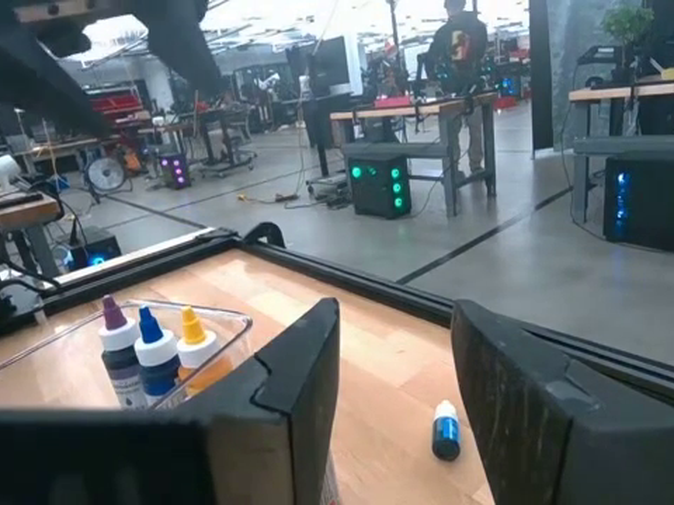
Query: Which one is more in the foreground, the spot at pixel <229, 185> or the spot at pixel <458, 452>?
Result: The spot at pixel <458, 452>.
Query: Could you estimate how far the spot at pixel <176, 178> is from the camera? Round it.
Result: 5.4m.
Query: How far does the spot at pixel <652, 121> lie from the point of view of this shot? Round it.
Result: 2.5m.
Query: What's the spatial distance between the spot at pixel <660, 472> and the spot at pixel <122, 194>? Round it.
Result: 6.0m.
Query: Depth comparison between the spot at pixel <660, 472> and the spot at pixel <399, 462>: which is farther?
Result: The spot at pixel <399, 462>.
